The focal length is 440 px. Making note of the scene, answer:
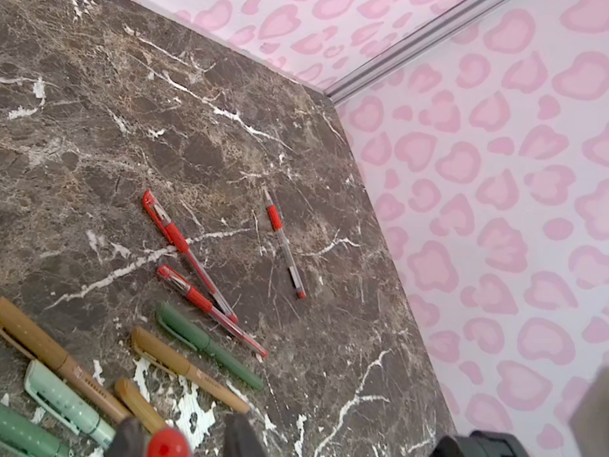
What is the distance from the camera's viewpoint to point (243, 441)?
8.7 centimetres

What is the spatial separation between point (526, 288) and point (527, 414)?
0.191 metres

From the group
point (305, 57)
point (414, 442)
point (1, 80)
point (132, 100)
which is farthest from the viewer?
point (305, 57)

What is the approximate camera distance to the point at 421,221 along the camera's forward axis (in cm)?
93.0

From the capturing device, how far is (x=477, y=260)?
0.890 m

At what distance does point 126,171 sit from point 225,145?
0.585 feet

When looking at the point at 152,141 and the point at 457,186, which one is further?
the point at 457,186

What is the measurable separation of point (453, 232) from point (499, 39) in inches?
12.81

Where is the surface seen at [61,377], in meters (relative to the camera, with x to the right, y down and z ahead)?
(-0.161, 0.093, 0.268)

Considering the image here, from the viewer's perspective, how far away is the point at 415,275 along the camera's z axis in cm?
93.6

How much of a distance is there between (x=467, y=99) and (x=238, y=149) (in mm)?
506

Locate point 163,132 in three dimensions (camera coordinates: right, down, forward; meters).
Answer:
(-0.152, -0.097, 0.446)

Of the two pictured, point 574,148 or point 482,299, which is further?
point 482,299

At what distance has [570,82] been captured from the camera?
0.823 meters

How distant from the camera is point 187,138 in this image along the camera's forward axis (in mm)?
480

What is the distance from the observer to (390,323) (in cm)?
77.6

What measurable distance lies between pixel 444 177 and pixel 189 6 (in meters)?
0.559

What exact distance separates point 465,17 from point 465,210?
1.059 feet

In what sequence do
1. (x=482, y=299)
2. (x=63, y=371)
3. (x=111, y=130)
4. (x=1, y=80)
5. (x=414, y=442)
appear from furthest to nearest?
(x=482, y=299) → (x=414, y=442) → (x=111, y=130) → (x=1, y=80) → (x=63, y=371)

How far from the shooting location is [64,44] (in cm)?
36.2

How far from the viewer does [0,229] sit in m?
0.262

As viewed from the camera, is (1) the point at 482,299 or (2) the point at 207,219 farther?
(1) the point at 482,299

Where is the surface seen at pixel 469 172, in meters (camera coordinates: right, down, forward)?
(0.278, -0.101, 0.893)
